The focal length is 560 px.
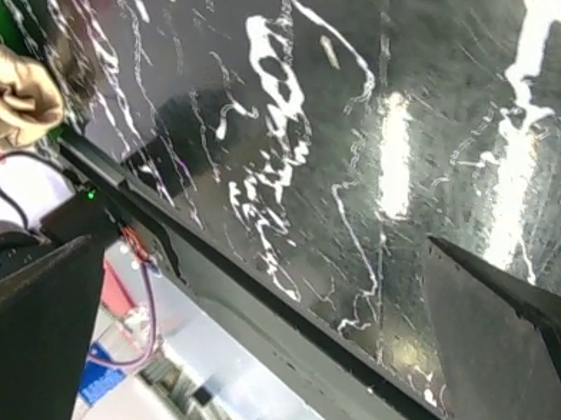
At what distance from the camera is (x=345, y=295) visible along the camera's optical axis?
0.296 metres

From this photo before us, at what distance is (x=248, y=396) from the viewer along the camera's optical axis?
670 mm

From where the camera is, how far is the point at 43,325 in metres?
0.111

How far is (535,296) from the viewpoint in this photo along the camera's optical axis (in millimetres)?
102

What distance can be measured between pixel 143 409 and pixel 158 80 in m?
2.319

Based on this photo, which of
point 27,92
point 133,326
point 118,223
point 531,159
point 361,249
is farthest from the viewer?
point 133,326

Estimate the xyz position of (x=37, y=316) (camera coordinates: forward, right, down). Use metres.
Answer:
(0.108, -0.047, 0.021)

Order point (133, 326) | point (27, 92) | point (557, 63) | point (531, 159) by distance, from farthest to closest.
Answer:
point (133, 326), point (27, 92), point (531, 159), point (557, 63)

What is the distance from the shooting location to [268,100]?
0.230 metres

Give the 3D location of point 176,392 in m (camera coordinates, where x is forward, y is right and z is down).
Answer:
(2.435, -0.445, 0.778)

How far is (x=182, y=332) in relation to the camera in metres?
0.740

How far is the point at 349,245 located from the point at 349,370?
13.8cm

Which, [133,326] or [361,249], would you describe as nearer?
[361,249]

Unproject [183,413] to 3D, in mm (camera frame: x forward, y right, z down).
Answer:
(2410, -410, 860)

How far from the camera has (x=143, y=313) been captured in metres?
0.862

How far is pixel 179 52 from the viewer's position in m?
0.260

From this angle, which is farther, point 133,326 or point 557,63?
point 133,326

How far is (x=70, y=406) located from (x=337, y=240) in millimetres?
159

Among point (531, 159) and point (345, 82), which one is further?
point (345, 82)

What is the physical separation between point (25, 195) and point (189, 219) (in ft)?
1.703

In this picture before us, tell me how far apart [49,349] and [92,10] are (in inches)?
9.64

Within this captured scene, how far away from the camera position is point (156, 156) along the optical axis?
15.06 inches

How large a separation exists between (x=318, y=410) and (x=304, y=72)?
33.8cm
